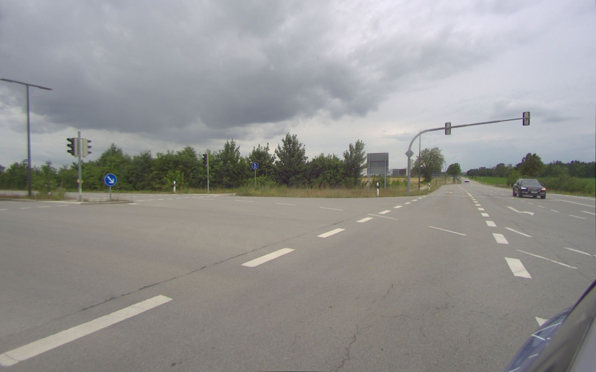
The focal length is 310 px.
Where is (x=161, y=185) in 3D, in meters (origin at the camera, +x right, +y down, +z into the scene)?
(-12.42, 0.32, 28.97)

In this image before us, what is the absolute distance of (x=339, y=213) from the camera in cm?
1207

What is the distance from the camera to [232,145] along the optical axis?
33698 mm

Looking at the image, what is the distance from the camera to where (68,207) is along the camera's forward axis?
1268 centimetres

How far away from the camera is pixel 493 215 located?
12.4m

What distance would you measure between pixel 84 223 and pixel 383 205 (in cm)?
1241

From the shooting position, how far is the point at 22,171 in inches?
1569

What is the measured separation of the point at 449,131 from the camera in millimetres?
26895

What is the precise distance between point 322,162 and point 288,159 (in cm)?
401

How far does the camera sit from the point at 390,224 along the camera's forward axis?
9444mm

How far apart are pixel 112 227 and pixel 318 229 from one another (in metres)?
5.45

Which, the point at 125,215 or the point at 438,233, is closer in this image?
the point at 438,233

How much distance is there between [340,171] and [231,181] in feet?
41.9

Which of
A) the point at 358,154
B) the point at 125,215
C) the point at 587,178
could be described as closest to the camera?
the point at 125,215

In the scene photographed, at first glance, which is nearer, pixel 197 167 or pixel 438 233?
pixel 438 233

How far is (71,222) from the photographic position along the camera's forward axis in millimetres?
8681

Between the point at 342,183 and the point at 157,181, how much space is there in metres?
20.7

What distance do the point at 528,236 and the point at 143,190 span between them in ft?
93.6

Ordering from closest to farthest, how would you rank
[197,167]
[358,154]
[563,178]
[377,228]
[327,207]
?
1. [377,228]
2. [327,207]
3. [197,167]
4. [358,154]
5. [563,178]

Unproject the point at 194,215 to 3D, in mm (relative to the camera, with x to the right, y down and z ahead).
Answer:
(-3482, 1106, 10812)

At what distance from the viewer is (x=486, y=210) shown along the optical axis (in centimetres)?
1417

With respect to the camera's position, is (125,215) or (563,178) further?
(563,178)

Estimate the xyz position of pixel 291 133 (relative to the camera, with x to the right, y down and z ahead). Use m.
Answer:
(-0.37, -5.69, 37.22)
